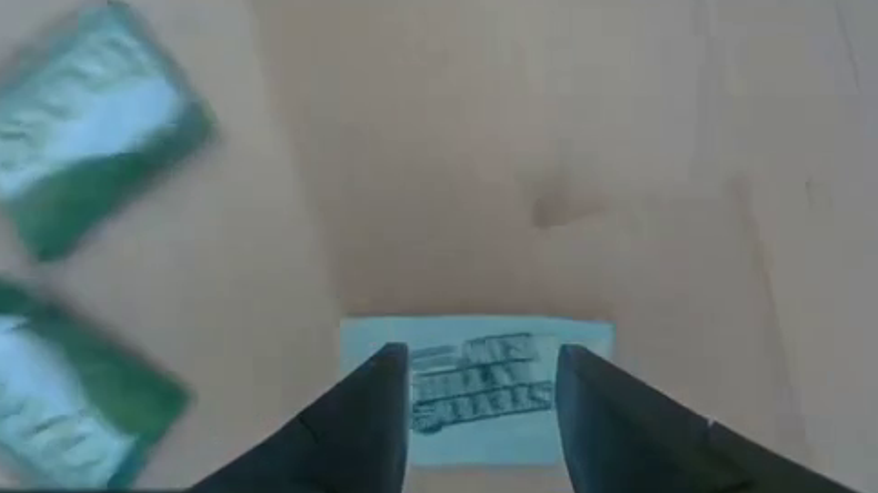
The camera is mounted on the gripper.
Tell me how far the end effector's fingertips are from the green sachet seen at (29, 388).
10.0 centimeters.
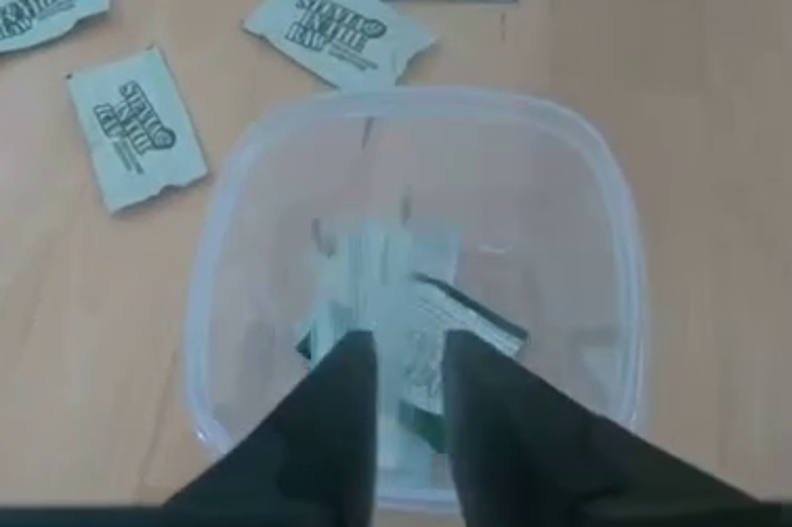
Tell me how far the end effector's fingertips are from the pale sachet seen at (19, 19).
21.9 centimeters.
